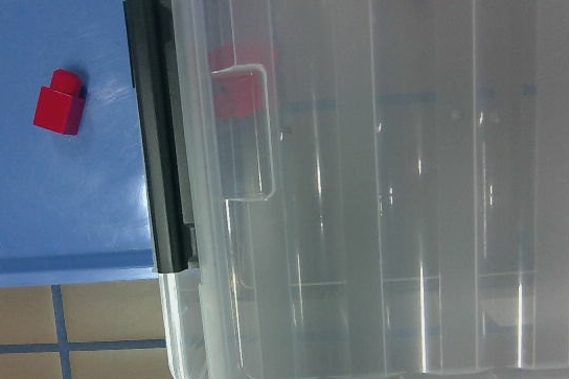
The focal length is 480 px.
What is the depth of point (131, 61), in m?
0.30
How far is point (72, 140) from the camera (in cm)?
48.4
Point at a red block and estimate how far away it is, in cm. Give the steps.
Position in the image: (61, 103)
Edges: (54, 130), (69, 72)
Span in the image = sqrt((69 - 54)^2 + (130 - 72)^2) = 60 px
True span ≈ 5.8 cm
Distance = focal length * true span / span in the image = 480 * 5.8 / 60 = 46.4 cm
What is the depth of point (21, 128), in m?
0.48
